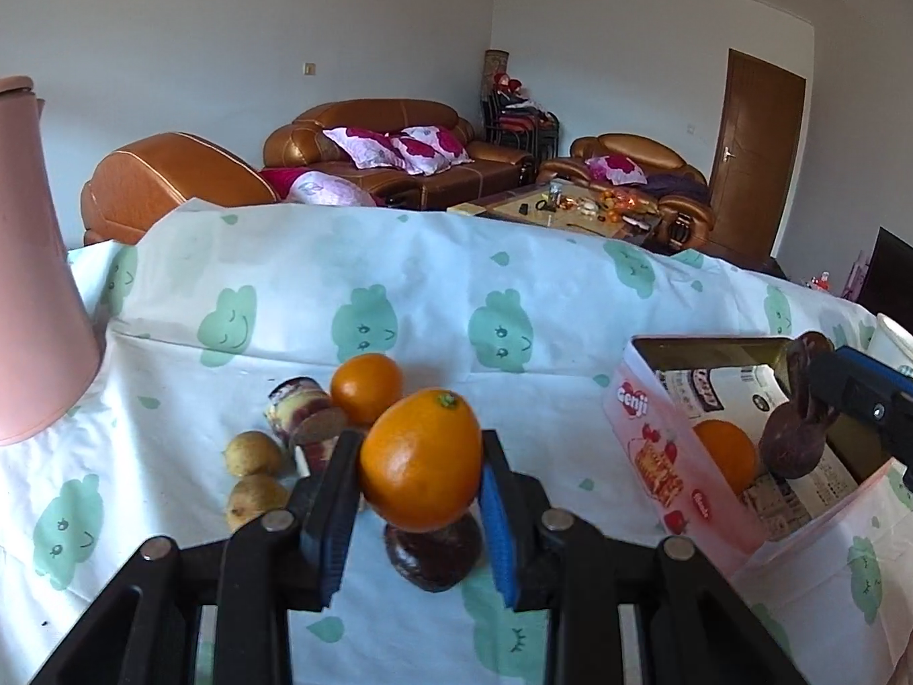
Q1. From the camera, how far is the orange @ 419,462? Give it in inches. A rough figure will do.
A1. Roughly 4 in.

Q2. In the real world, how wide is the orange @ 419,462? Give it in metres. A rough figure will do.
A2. Roughly 0.03 m.

